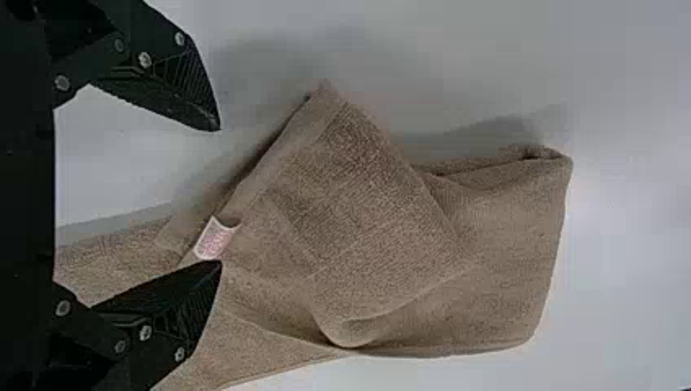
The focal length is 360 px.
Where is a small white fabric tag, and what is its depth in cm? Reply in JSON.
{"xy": [217, 233], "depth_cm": 21.0}
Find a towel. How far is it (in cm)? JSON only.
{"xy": [387, 254], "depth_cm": 20.8}
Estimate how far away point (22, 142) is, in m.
0.09
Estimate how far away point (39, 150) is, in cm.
9.2
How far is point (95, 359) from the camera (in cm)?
11.0
